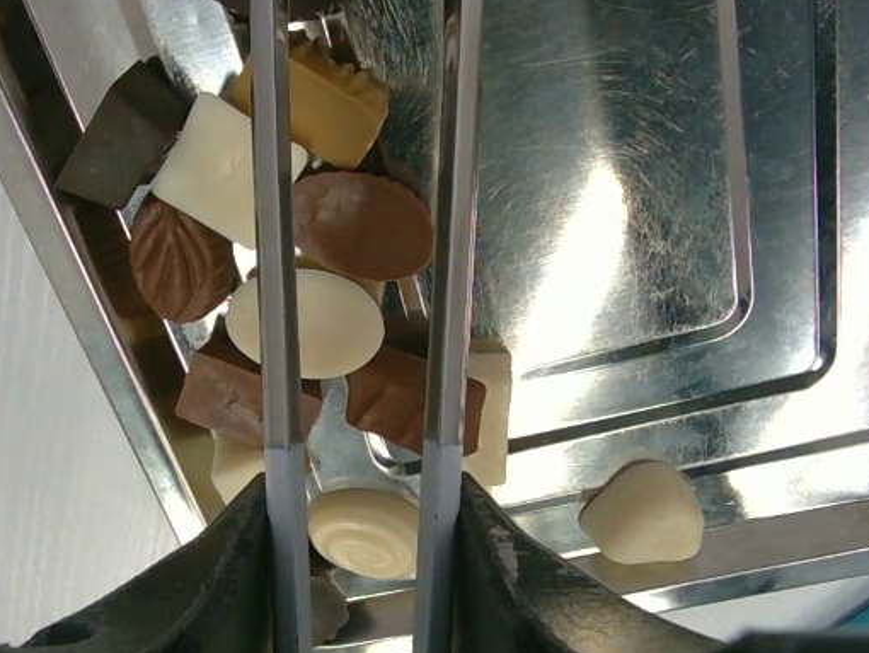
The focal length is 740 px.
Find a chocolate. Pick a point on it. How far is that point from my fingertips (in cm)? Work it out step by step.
Where the fingertips would meet: at (365, 483), depth ≈ 14.9 cm
Chocolate: at (360, 219), depth ≈ 17.1 cm
Forward = object depth − fingertip depth = 17.1 − 14.9 = 2.2 cm
Right of the fingertips ≈ -0.1 cm
Down from the fingertips ≈ -5.9 cm
Straight-line distance = √(forward² + right² + down²) = √(2.2² + (-0.1)² + (-5.9)²) = 6.3 cm
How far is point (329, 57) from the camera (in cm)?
16.2
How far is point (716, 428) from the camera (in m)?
0.213
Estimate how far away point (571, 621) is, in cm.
7.6
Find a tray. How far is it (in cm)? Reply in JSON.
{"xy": [776, 273], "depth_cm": 19.2}
